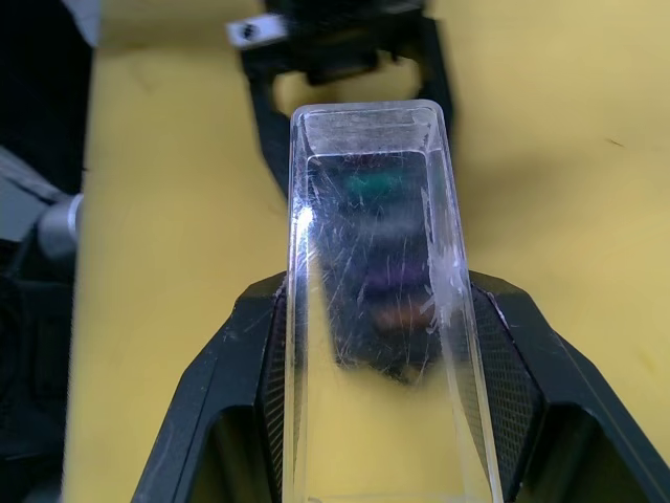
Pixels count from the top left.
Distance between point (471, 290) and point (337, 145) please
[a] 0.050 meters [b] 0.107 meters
[a] 0.050 meters
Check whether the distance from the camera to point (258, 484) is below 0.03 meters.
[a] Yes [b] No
[b] No
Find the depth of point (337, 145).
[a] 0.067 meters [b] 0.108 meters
[b] 0.108 meters
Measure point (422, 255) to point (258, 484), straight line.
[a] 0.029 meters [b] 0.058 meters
[b] 0.058 meters
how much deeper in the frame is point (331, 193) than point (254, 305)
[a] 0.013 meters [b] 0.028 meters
[b] 0.028 meters
